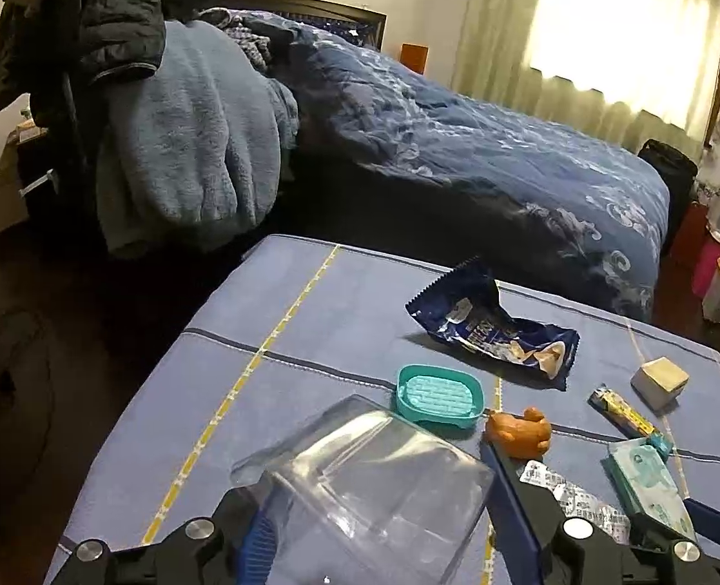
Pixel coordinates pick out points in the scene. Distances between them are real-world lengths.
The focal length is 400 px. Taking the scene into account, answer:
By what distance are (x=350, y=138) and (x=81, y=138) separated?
426 mm

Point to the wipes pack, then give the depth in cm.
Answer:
(647,484), 17.7 cm

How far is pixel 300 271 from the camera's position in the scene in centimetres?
35.0

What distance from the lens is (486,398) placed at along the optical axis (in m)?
0.246

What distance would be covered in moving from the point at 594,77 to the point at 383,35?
63.57 inches

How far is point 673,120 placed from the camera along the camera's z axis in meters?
1.990

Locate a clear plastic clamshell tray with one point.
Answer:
(366,500)

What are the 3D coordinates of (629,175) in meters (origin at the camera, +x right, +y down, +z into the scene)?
(0.623, -0.304, 0.750)

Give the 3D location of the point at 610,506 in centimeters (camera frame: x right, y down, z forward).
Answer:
(14.7, 12.1, 17.2)

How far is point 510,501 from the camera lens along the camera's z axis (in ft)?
0.272

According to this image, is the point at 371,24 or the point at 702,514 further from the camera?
the point at 371,24

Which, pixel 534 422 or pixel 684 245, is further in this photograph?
pixel 684 245

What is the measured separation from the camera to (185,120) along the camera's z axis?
0.455 metres

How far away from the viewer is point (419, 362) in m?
0.268

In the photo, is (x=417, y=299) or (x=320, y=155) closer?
(x=417, y=299)

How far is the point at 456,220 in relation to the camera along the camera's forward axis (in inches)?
21.97

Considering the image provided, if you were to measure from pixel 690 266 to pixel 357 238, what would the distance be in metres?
2.634

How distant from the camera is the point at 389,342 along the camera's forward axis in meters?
0.282

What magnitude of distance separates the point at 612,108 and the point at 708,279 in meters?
1.448
